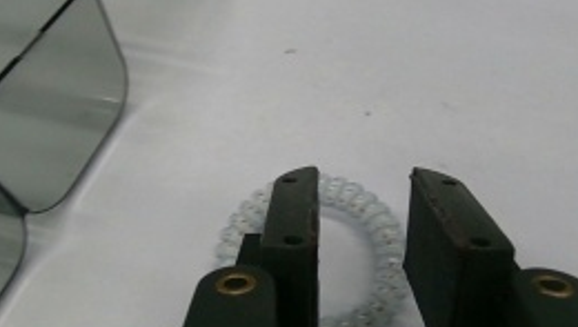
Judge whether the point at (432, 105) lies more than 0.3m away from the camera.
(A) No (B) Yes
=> (A)
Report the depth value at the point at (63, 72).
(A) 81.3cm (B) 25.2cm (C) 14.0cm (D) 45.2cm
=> (C)
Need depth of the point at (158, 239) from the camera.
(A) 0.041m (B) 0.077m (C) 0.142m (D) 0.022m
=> (C)
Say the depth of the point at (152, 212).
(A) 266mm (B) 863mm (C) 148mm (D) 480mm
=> (C)
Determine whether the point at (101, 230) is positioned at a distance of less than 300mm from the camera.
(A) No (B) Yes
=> (B)
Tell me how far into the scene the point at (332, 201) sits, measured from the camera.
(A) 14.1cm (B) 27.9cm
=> (A)
